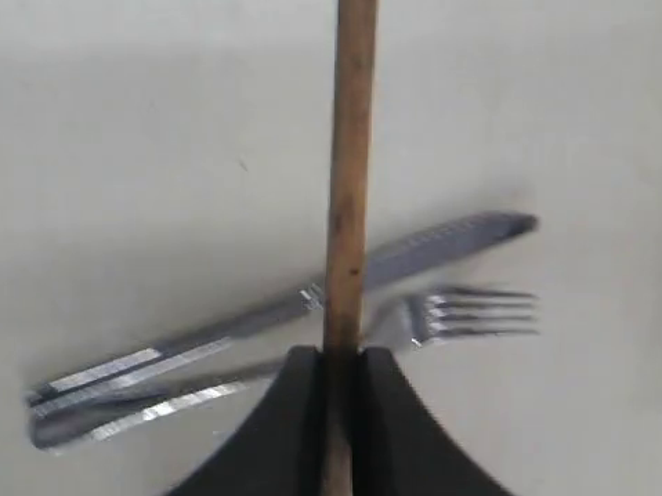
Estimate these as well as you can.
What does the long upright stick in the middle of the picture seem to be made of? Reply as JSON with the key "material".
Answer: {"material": "wood"}
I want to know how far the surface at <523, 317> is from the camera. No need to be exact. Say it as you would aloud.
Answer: three hundred eight millimetres
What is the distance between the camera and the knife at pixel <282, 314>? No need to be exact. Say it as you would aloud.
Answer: two hundred seventy-six millimetres
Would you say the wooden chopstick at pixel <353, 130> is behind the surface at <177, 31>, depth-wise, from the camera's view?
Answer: no
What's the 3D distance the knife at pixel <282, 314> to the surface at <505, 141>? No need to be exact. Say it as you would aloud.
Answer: one hundred fifteen millimetres
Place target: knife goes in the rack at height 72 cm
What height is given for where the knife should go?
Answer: 72 cm
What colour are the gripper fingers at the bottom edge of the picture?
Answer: Black
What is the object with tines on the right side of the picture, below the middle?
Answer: A fork
